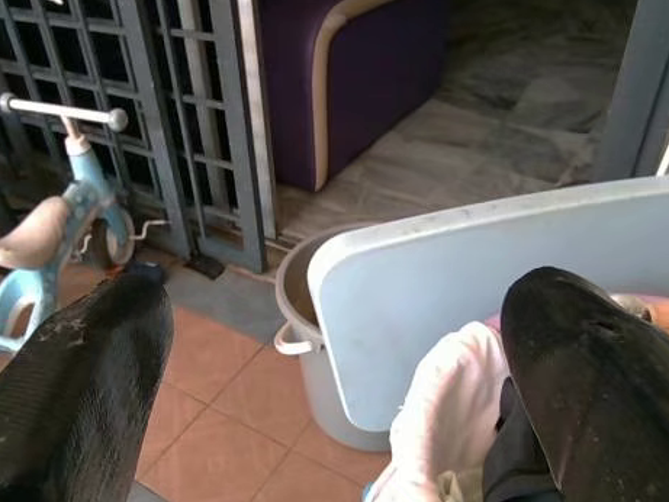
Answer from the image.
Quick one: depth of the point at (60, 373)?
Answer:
I'd estimate 6.3 centimeters.
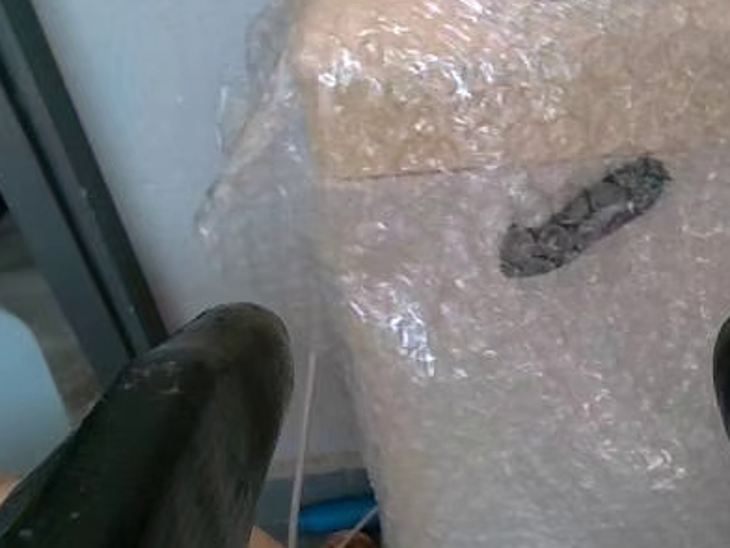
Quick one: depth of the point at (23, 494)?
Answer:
I'd estimate 6.5 centimeters.
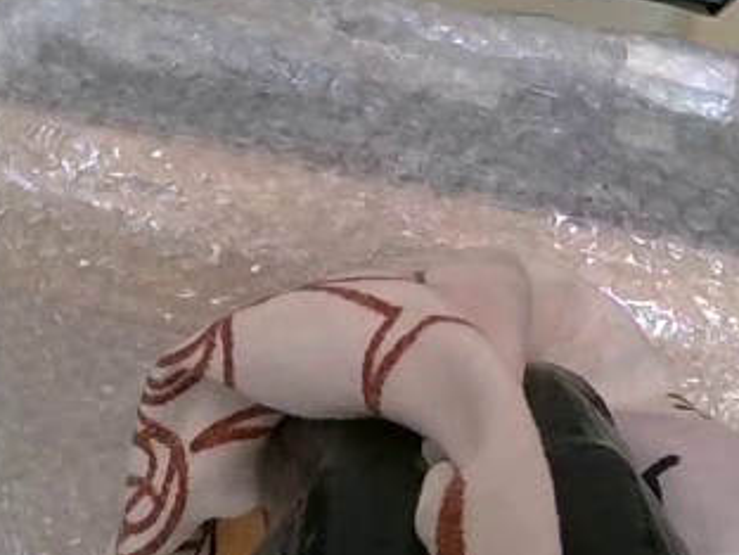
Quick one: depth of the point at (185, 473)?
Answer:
I'd estimate 9.2 centimeters.
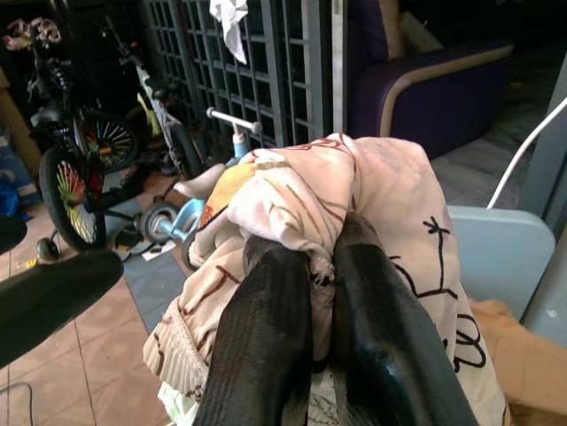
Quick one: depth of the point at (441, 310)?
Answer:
I'd estimate 10.6 centimeters.
